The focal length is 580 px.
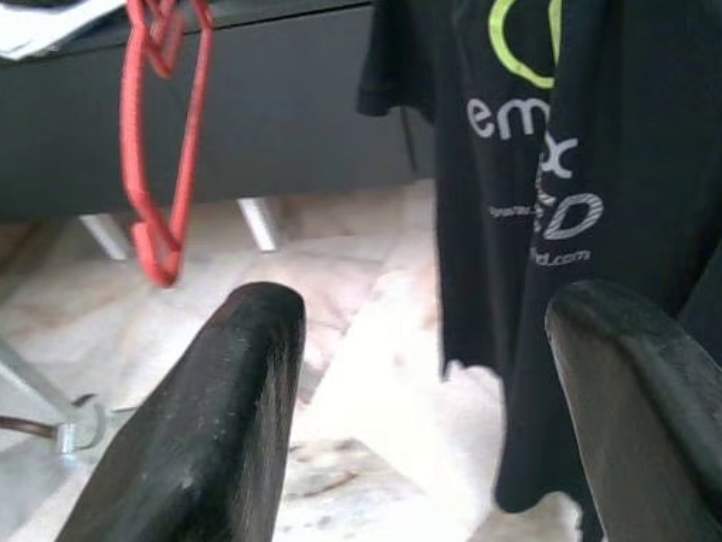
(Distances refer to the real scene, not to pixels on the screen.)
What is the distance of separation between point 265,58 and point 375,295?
18.88 inches

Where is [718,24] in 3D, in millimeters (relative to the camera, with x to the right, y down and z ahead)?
(164, -113, 252)

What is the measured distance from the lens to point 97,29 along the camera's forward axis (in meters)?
0.92

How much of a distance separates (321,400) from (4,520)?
551mm

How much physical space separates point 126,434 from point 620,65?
0.32m

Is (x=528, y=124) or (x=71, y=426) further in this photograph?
(x=71, y=426)

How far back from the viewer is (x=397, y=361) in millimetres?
1007

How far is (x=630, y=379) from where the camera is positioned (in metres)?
0.07

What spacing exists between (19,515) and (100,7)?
83.4cm

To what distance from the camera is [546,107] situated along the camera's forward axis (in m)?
0.36

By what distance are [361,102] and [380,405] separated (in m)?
0.55

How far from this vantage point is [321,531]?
83.6 cm

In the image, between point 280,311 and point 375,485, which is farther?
point 375,485

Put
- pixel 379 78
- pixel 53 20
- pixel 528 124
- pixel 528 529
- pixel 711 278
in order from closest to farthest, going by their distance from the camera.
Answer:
pixel 711 278
pixel 528 124
pixel 379 78
pixel 528 529
pixel 53 20

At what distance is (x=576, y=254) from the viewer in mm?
399

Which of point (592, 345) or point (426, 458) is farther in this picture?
point (426, 458)

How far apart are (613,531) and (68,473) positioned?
1117mm

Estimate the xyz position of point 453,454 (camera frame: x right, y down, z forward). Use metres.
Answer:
(0.141, 0.281, 0.867)

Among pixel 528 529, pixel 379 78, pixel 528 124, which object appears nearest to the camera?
pixel 528 124

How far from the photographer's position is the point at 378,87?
1.783 feet

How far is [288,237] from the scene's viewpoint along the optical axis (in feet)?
4.31

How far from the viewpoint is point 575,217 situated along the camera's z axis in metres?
0.38

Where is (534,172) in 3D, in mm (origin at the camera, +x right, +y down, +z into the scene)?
(125, -71, 406)
